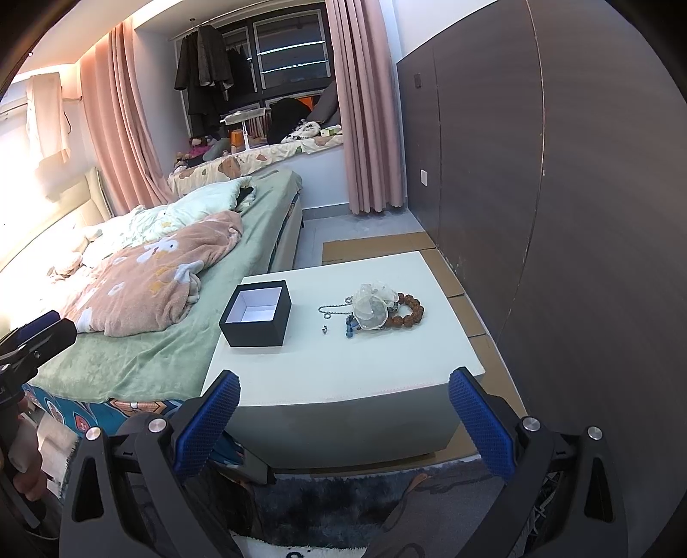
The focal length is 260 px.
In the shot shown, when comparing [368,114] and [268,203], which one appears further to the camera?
[368,114]

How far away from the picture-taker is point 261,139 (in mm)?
2121

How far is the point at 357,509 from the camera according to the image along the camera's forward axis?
52.0cm

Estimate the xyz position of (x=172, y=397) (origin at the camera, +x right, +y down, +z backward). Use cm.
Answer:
(-29.7, 18.0, -36.5)

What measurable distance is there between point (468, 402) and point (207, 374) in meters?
0.44

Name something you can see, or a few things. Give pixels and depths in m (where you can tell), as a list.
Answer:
- white table [344,369]: 0.392 m
- brown bead bracelet [410,311]
- sheer white pouch [372,306]: 0.434 m
- dark panelled wall [558,215]: 0.471 m
- tiny silver ring [324,329]

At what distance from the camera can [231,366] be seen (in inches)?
16.46

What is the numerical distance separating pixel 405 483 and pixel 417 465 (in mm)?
62

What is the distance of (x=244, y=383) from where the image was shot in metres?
0.39

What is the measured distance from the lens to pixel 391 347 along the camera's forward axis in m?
0.41

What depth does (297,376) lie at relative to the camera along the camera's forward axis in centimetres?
39.1

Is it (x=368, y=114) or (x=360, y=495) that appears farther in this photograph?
(x=368, y=114)

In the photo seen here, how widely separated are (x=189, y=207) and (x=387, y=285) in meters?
1.02

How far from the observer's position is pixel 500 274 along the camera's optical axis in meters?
0.83

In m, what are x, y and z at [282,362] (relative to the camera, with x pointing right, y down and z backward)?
(-0.099, 0.112, -0.419)

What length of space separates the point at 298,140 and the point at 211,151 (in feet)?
3.35

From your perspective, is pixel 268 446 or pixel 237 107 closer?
pixel 268 446

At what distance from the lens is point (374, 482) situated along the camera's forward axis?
57.9cm
